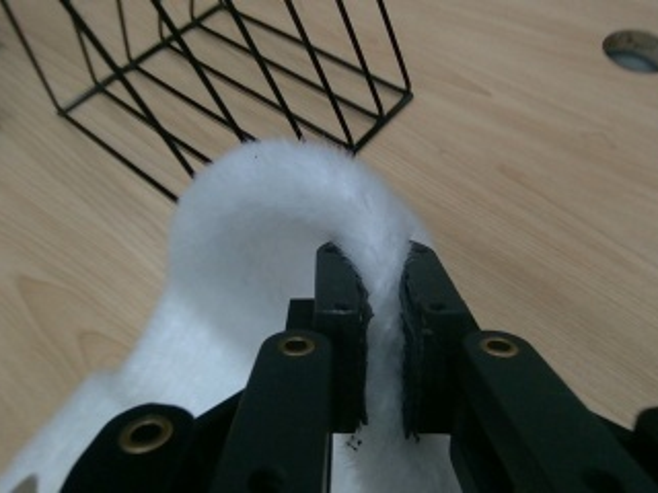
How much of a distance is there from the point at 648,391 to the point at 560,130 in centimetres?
16.3

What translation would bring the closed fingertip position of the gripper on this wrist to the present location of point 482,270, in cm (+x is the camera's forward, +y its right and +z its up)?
(12.5, 7.2, -0.6)

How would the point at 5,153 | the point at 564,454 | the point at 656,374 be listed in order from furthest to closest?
the point at 5,153, the point at 656,374, the point at 564,454

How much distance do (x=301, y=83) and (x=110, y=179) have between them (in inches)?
5.66

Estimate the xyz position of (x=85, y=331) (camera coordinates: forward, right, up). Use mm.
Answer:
(231, -125, -44)

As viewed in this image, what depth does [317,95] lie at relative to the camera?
0.31m

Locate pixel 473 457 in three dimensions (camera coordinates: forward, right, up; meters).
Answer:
(0.068, 0.022, -0.032)

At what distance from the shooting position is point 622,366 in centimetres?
20.8

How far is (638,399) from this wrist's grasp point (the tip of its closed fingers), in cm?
17.0

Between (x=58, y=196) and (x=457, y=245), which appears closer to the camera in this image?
(x=457, y=245)

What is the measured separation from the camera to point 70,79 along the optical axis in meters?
0.34

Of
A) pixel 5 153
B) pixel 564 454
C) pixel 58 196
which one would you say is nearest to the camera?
pixel 564 454

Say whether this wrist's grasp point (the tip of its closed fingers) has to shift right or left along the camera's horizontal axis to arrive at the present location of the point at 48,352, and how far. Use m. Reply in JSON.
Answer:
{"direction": "left", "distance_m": 0.153}

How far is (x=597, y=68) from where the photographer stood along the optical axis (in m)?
0.31

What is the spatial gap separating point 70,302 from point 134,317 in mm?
39

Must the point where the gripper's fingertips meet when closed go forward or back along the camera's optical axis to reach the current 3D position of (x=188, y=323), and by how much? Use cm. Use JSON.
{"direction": "forward", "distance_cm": 10.5}

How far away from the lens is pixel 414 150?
0.28 metres

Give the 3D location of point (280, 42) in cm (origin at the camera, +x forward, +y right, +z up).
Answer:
(34.0, -3.7, 15.6)

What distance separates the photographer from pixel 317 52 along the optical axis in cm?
33.1

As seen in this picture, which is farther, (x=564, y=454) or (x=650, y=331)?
(x=650, y=331)

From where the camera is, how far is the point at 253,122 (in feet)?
0.99

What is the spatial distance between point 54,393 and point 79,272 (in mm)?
66

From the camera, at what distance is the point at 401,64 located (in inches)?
11.89

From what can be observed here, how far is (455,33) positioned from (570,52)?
83 mm

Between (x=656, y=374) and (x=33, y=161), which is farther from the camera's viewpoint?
(x=33, y=161)

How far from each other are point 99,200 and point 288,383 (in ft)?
0.84

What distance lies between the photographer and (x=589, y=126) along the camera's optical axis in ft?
0.93
